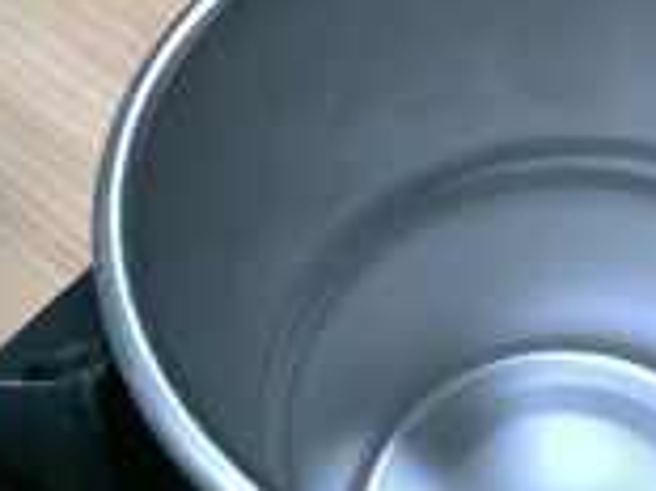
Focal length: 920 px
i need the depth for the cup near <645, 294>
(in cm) 11.4
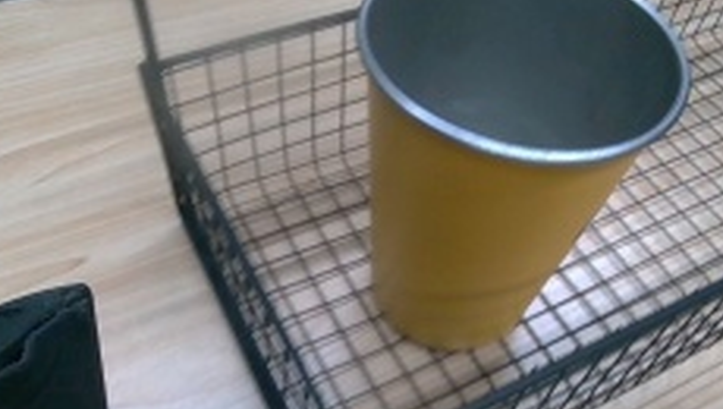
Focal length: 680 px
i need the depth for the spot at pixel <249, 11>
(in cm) 36.7
